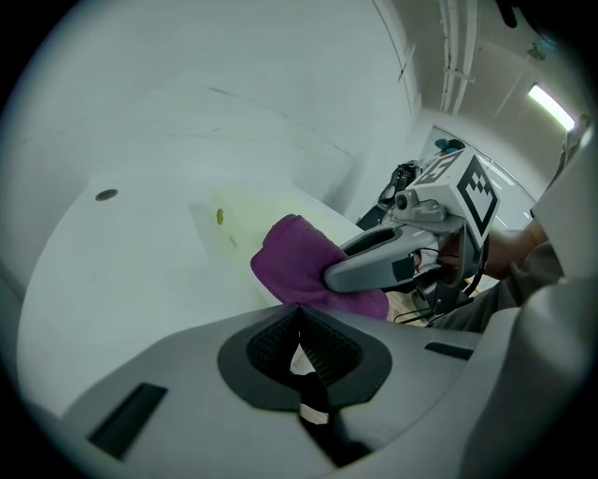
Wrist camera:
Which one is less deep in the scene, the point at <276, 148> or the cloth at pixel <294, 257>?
the cloth at pixel <294, 257>
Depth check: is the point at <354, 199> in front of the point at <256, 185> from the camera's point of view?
no
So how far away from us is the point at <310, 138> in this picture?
67.4 cm
